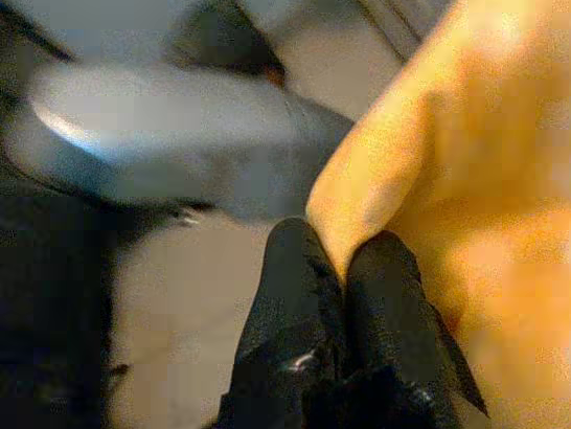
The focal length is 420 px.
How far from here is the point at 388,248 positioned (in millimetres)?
76

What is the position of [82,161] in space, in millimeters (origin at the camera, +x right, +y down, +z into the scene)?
(-119, -31, 251)

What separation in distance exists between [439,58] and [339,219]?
1.28 inches

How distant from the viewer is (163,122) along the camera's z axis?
9.99 inches

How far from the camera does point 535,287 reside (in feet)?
0.287

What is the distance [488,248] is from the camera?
0.293 ft

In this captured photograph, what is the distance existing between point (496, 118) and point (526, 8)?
0.061 ft

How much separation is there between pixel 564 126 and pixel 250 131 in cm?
21.0

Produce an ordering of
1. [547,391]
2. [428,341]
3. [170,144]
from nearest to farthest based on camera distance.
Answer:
[428,341], [547,391], [170,144]

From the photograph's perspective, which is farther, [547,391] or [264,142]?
[264,142]

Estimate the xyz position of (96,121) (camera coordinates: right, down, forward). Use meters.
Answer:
(-0.107, -0.053, 0.245)

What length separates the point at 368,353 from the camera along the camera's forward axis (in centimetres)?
6.2

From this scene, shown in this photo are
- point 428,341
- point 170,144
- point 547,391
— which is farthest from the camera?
point 170,144

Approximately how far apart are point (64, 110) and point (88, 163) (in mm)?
32

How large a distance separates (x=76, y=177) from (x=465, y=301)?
9.33 inches

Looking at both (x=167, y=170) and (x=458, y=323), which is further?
(x=167, y=170)

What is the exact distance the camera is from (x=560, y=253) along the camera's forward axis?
8.6 centimetres

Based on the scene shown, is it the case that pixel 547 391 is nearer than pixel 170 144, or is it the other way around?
pixel 547 391

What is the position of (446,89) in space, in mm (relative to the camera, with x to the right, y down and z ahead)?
(28, -21, 72)

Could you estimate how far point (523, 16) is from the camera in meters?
0.069

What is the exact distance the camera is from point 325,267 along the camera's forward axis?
73mm

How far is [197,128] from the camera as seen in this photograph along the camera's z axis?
0.854 feet
